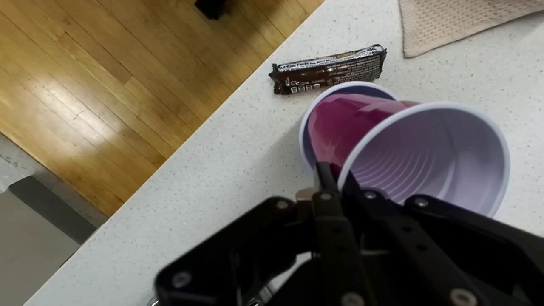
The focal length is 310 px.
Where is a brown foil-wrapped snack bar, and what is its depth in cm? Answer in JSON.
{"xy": [307, 75], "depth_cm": 34.2}
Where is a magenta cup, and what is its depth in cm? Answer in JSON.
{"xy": [414, 148], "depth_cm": 21.9}
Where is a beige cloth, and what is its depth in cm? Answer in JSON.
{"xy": [440, 21], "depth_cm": 33.8}
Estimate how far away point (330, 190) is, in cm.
13.4
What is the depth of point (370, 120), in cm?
16.1
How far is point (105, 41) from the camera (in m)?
1.127
